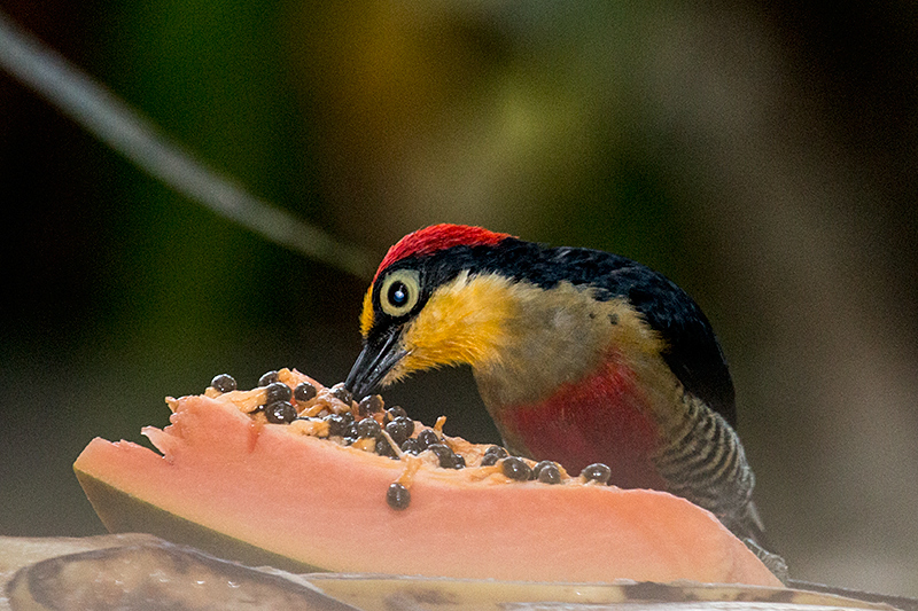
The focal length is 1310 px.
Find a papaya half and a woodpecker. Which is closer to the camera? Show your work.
Papaya half: at (389, 495), depth ~ 24.4 cm
Woodpecker: at (566, 359), depth ~ 30.8 cm
Compare the depths: 24.4 < 30.8
Closer to the camera: papaya half
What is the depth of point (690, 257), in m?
0.360
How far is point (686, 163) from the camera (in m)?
0.357
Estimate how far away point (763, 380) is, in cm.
35.5
